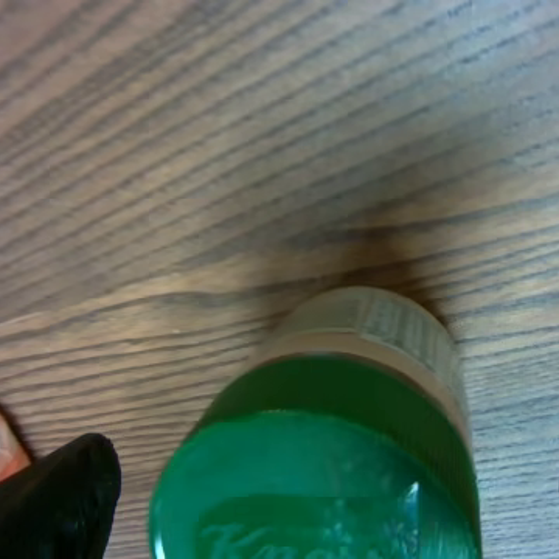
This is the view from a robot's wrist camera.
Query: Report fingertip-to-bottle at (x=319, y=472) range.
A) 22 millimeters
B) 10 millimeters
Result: B
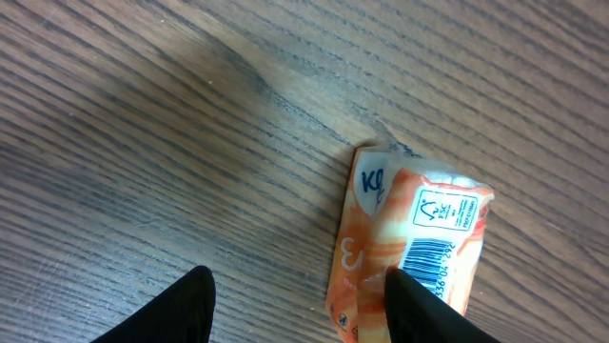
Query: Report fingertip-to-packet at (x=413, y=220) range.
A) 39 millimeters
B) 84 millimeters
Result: A
